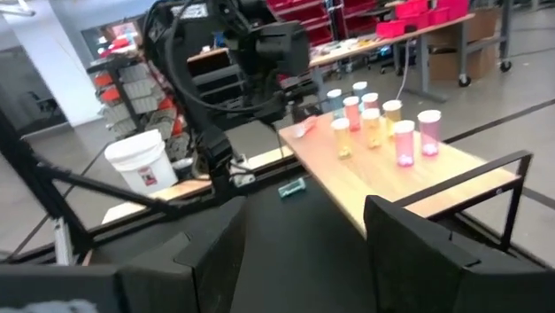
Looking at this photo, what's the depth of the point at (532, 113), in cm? about 231.6cm
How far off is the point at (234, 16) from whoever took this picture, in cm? about 42.7cm
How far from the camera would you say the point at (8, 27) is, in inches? about 169.5in
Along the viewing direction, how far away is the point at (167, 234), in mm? about 651mm
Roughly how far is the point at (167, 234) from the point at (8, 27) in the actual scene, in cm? about 570.1cm
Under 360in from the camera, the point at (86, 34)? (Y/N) Y
